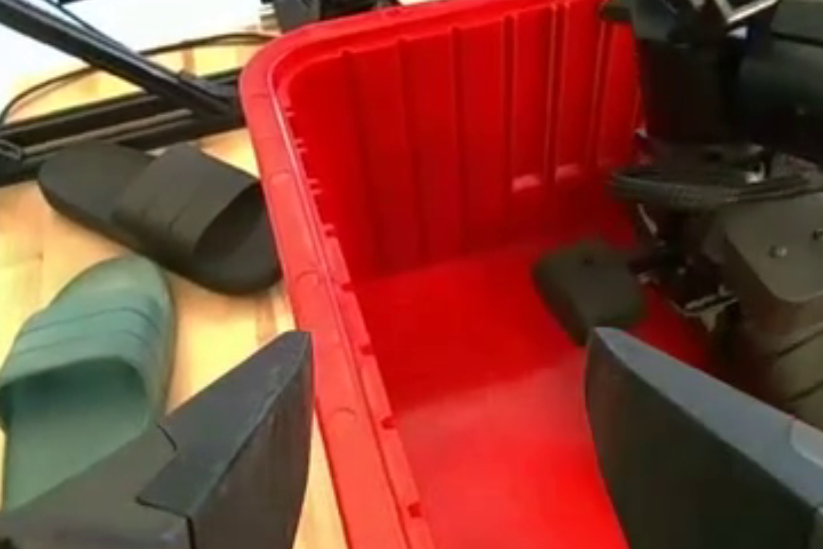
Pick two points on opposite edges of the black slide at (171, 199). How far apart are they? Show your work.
True size ≈ 9.5 cm
Edges: (144, 254), (196, 150)
Size in the image = √((196 - 144)² + (254 - 150)²) = 116 px
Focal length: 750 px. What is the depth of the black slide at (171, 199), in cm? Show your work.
Depth = focal length · true size / size in the image = 750 · 9.5 / 116 = 61.4 cm
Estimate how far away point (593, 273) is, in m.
0.499
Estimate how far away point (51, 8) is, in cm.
67.2
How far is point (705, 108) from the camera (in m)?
0.337
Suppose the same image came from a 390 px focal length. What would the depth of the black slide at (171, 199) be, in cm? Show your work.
Depth = focal length · true size / size in the image = 390 · 9.5 / 116 = 31.9 cm
